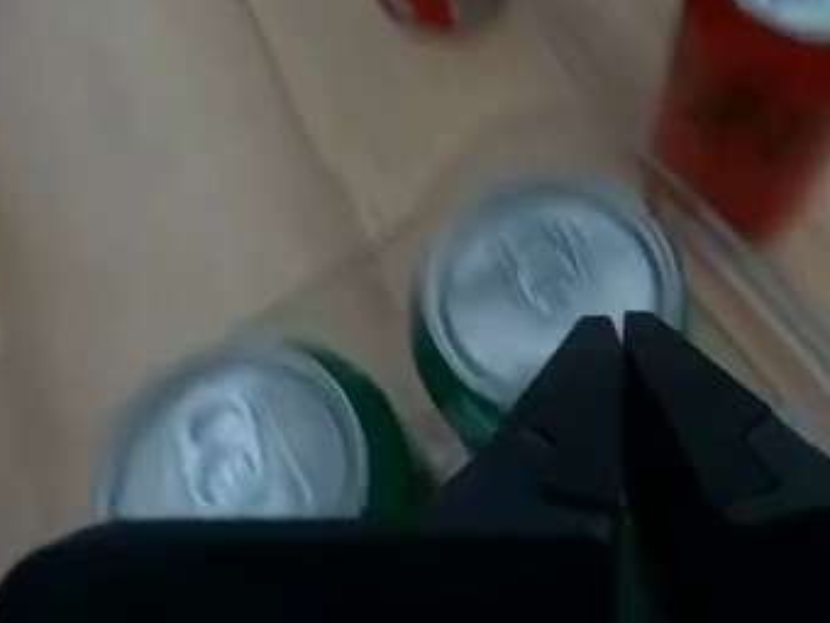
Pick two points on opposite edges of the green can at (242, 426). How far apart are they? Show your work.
True size ~ 5.8 cm
Opposite edges: (112, 428), (398, 425)
Size in the image = sqrt((398 - 112)**2 + (428 - 425)**2) = 286 px
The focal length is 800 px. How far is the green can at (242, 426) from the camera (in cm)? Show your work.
Distance from the camera = focal length * true size / size in the image = 800 * 5.8 / 286 = 16.2 cm
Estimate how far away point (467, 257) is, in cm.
17.7
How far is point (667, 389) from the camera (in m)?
0.08
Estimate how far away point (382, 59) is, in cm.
35.8
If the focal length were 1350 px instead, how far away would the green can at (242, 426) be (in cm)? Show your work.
Distance from the camera = focal length * true size / size in the image = 1350 * 5.8 / 286 = 27.4 cm
